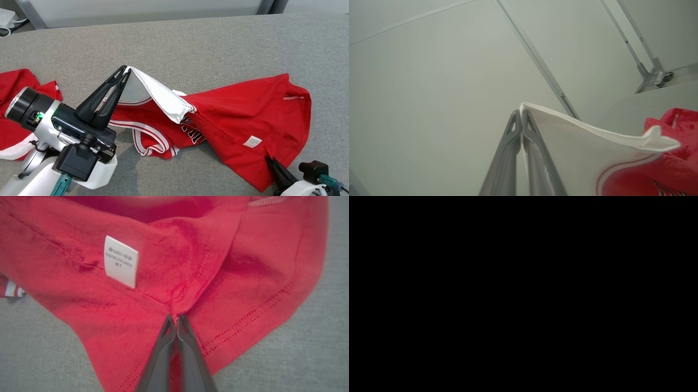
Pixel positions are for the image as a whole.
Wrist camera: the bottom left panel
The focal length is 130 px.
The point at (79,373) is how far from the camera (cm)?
9.4 centimetres

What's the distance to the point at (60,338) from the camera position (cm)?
11.3 centimetres

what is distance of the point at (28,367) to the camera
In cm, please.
10.9 centimetres

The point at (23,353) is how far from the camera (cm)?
11.8 centimetres

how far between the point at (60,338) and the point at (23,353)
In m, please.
0.046 metres

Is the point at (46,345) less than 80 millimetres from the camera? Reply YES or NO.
NO

